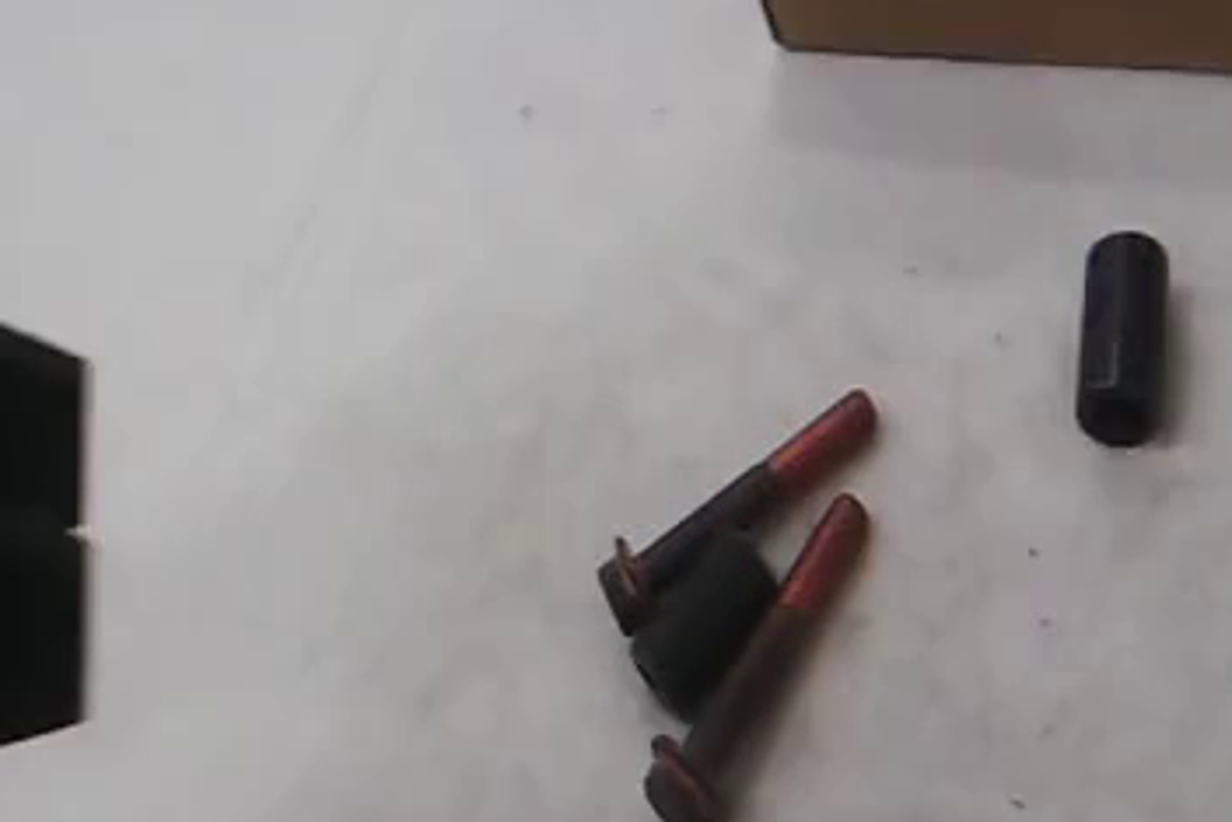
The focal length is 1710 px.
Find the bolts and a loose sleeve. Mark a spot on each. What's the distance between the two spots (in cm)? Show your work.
Bolts: at (778, 641), depth ≈ 34.5 cm
Loose sleeve: at (1121, 337), depth ≈ 33.7 cm
Offset in the image plane ≈ 8.9 cm
Depth offset = 34.5 - 33.7 = 0.8 cm
Straight-line distance = √(offset in the image plane² + depth offset²) = √(8.9² + 0.8²) = 8.9 cm
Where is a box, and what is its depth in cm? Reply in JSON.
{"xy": [1041, 5], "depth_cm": 38.1}
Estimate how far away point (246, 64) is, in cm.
55.9
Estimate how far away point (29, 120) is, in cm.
59.7
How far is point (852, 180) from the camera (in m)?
0.419
